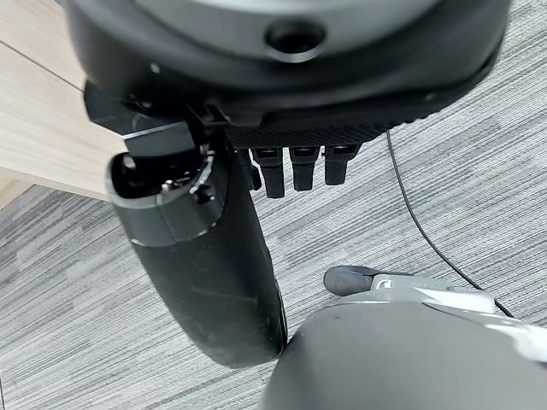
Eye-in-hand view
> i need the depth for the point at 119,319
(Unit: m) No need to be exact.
0.76
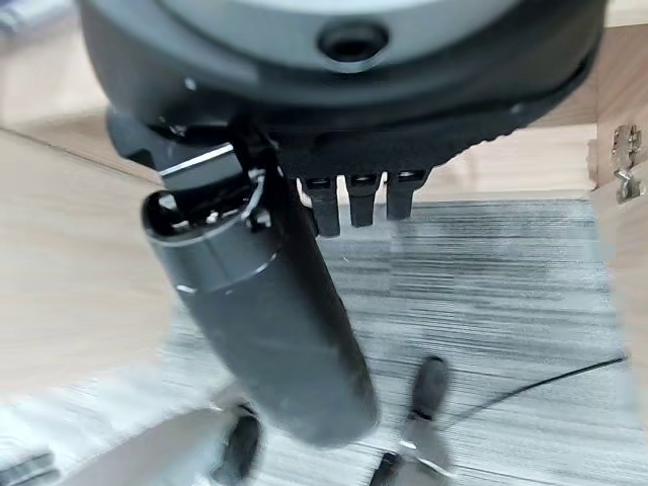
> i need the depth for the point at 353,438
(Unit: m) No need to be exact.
0.10
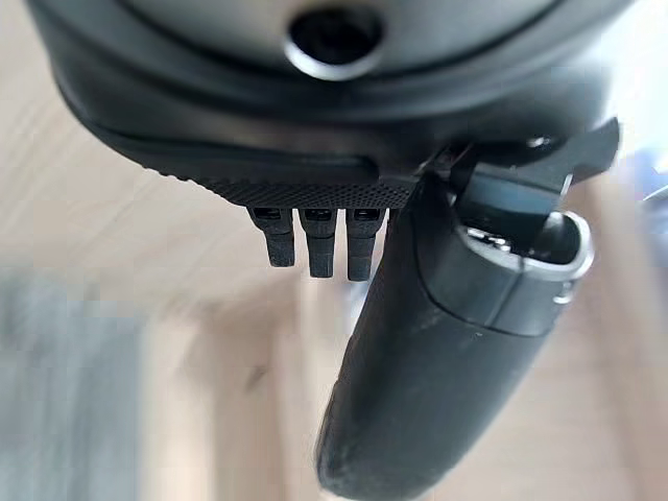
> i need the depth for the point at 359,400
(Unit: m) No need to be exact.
0.08
